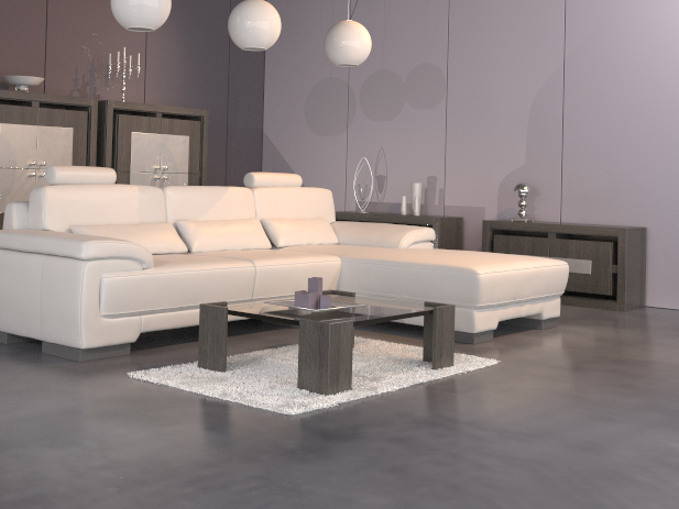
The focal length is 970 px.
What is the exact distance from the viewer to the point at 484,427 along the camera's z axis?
343cm

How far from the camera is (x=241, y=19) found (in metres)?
5.34

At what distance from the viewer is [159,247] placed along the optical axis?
201 inches

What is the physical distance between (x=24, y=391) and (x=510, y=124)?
16.1 feet

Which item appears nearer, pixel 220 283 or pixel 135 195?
pixel 220 283

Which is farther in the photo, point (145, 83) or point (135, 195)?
point (145, 83)

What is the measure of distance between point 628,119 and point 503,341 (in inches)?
100

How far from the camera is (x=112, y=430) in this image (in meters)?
3.16

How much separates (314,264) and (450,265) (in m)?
0.75

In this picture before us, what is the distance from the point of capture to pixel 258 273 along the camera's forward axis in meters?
5.02

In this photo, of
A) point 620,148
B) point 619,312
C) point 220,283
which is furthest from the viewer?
point 620,148

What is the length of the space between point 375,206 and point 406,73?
1.16 metres

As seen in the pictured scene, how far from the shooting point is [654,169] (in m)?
6.93

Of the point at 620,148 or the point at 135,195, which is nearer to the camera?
the point at 135,195

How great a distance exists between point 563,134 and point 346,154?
2026 millimetres

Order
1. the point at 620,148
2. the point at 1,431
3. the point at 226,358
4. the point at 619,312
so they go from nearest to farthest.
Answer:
the point at 1,431, the point at 226,358, the point at 619,312, the point at 620,148

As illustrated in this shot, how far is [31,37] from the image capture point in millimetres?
7026

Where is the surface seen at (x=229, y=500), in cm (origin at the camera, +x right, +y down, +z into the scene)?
(-28, 62, 255)

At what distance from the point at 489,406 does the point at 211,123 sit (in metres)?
5.42

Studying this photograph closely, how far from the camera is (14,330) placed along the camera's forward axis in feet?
14.7

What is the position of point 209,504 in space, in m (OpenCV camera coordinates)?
(-0.33, 0.63, 2.51)

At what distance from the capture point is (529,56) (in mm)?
7445

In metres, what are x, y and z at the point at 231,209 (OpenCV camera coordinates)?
(-0.64, -0.27, 5.79)
